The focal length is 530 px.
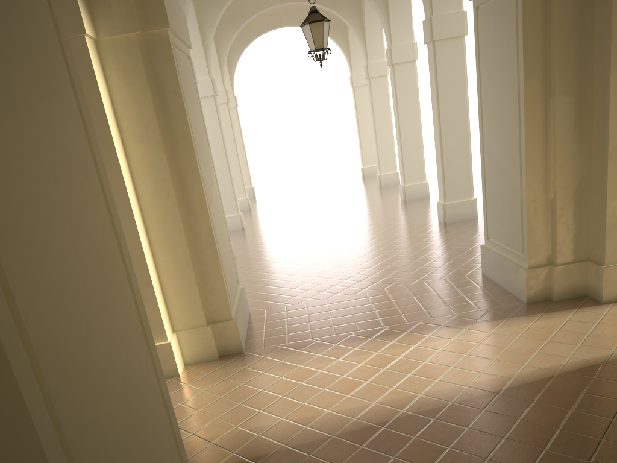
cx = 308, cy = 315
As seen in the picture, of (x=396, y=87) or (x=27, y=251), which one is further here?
(x=396, y=87)

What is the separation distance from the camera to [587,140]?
5.78 meters

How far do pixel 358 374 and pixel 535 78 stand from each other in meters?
3.68

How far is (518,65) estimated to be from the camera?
5.72 m

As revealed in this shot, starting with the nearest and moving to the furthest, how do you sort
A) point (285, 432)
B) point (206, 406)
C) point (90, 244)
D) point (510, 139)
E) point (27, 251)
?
point (27, 251) < point (90, 244) < point (285, 432) < point (206, 406) < point (510, 139)

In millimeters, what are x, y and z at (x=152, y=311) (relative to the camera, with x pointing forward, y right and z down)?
(5847, -1732, -48)

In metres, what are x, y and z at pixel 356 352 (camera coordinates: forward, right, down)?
(5.89, 0.53, 0.42)

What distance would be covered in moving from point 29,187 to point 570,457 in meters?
3.65

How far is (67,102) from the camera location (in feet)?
7.92

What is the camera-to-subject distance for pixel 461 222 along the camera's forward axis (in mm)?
11199

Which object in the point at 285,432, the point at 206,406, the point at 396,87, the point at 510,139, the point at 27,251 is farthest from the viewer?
the point at 396,87

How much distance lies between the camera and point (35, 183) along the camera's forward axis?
1.97 m

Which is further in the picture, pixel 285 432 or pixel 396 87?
pixel 396 87

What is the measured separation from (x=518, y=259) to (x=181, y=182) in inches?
163

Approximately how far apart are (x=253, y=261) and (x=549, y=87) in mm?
6577

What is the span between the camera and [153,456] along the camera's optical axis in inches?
108

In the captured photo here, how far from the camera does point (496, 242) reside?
7287mm

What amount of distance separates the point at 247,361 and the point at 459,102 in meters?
7.52

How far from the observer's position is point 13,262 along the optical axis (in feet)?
5.66

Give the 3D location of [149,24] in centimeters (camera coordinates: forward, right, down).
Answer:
(525, -158, -289)

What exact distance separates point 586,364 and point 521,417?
3.63ft

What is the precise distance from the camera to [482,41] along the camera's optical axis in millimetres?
6509

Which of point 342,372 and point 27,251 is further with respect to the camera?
point 342,372
